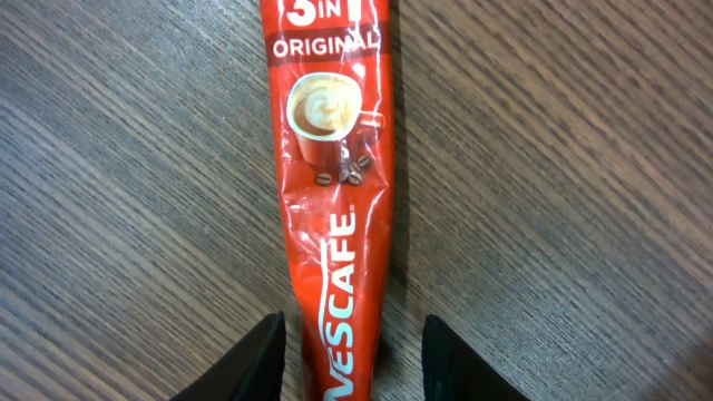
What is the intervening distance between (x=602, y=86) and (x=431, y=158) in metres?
0.05

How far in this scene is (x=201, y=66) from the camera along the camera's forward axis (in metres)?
0.10

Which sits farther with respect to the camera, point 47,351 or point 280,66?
point 47,351

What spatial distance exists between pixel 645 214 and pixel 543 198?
0.090ft

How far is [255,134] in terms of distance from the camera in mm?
96

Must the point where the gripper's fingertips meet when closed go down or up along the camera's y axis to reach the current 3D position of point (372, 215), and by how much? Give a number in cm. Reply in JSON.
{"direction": "up", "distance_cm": 3.1}

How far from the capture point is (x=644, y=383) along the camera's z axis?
10.1 cm

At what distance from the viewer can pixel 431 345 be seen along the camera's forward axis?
0.268 feet

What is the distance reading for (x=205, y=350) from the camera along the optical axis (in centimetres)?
10.5

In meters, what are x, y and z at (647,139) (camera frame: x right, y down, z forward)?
(0.076, -0.015, 0.092)

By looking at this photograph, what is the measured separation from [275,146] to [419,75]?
4.1 cm

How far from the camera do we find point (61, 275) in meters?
0.10

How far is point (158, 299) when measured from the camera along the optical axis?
104 millimetres

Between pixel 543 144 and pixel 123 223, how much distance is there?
0.12 meters

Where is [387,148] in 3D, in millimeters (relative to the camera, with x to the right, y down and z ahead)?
(8, -12, 85)

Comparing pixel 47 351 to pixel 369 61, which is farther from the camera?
pixel 47 351

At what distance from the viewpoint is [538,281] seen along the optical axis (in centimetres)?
9.8

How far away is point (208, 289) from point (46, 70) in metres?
0.07

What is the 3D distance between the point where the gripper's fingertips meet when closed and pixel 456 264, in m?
0.03

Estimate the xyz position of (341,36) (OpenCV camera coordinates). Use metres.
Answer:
(-0.003, -0.037, 0.082)

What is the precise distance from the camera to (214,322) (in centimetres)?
10.4

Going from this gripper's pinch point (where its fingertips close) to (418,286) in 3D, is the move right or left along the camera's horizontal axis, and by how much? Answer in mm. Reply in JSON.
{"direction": "right", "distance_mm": 18}

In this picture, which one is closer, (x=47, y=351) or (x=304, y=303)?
(x=304, y=303)

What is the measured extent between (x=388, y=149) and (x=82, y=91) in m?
0.08

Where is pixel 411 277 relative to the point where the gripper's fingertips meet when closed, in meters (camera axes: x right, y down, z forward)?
(0.016, -0.013, 0.005)
